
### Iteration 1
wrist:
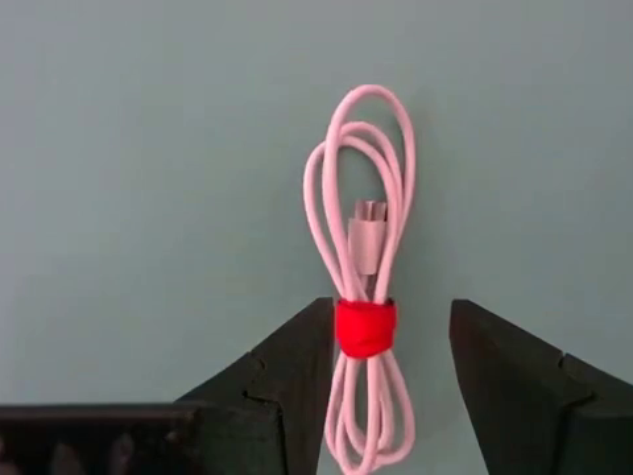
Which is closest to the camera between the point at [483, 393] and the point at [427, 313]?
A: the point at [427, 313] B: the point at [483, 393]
B: the point at [483, 393]

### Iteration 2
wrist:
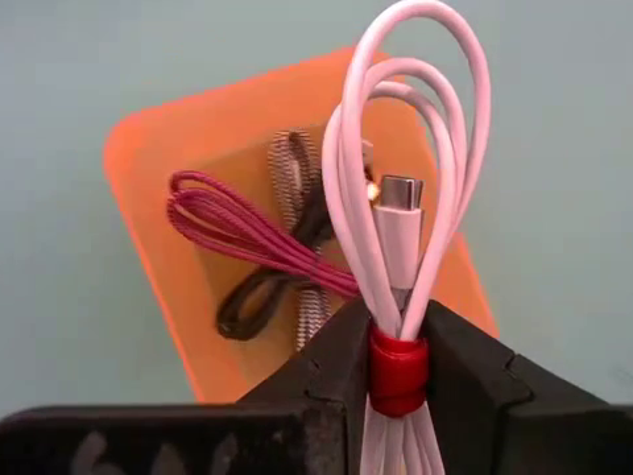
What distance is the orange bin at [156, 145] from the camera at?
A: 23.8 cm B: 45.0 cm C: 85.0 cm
A: 23.8 cm
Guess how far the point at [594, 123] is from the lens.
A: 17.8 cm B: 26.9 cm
B: 26.9 cm
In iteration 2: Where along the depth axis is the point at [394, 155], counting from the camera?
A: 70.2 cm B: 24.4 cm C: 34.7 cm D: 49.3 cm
B: 24.4 cm
